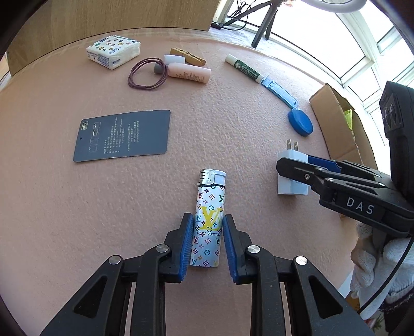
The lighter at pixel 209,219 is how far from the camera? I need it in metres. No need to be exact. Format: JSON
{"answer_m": 0.12}
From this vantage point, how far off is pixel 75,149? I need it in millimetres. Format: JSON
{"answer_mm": 116}
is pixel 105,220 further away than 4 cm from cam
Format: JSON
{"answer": true}
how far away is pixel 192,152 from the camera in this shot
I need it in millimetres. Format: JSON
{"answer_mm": 154}
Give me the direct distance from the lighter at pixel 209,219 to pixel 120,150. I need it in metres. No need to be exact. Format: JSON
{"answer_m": 0.10}
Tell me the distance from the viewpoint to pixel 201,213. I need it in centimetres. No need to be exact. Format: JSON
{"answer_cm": 12}
